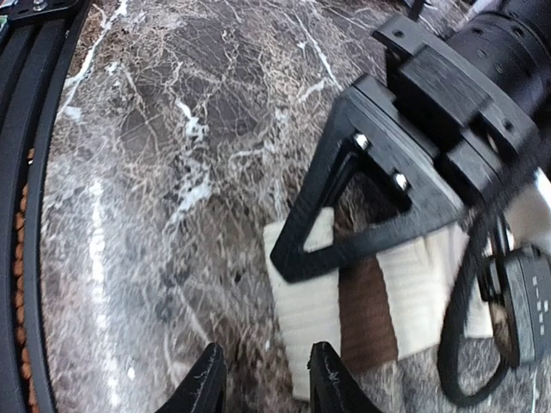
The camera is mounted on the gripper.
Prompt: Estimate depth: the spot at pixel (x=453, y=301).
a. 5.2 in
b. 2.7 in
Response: b.

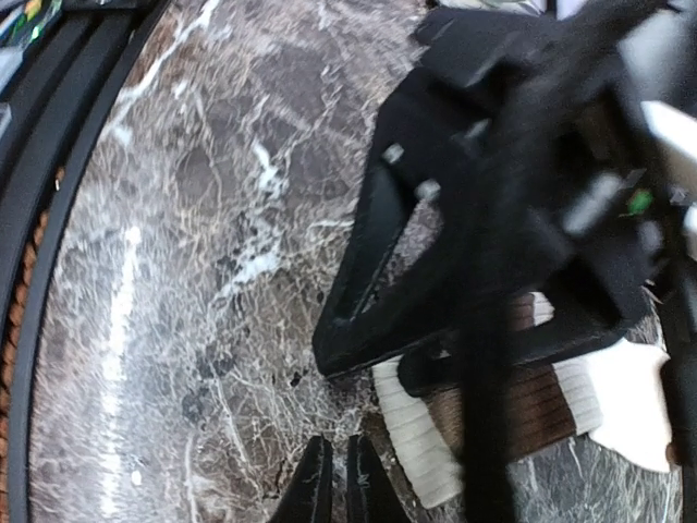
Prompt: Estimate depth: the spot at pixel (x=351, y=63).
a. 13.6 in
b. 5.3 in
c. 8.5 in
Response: c.

